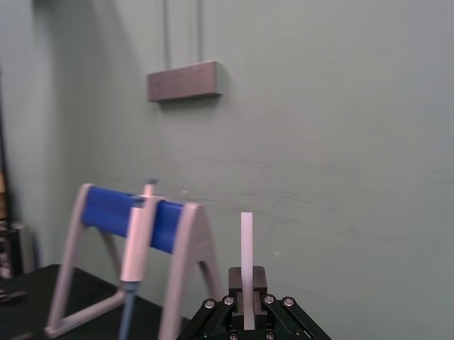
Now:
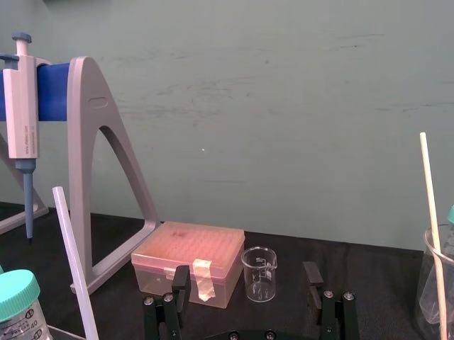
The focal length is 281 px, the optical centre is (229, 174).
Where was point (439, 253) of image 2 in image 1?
out of view
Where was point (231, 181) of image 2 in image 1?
[303, 290]
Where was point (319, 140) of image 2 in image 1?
[406, 269]
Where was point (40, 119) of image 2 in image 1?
[151, 245]
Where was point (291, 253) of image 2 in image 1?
out of view
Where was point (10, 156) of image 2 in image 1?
[123, 278]
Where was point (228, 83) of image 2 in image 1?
[309, 195]
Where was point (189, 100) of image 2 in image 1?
[270, 204]
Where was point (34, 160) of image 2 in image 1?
[139, 282]
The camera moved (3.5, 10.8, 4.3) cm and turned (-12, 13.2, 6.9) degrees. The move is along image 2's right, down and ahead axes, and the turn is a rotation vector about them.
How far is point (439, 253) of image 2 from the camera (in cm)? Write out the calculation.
Same point in image 1: out of view, so can't triangulate
Depth by eye ~ 23.4 cm
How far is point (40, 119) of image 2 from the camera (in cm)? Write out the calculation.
Same point in image 1: (151, 245)
Lens distortion: small
With the camera's turn undone = (151, 245) rotated by (12, -13.2, -6.9) degrees = (86, 202)
Parallax in y = 202 - 119 = 83 px
Pixels from centre = 202 - 174 = 28 px
Depth = (focal length * move down - pixels from centre * move ahead) / parallax = (281 * 10.8 - 28 * 4.3) / 83 = (3034.8 - 120.4) / 83 = 2914.4 / 83 = 35.1 cm
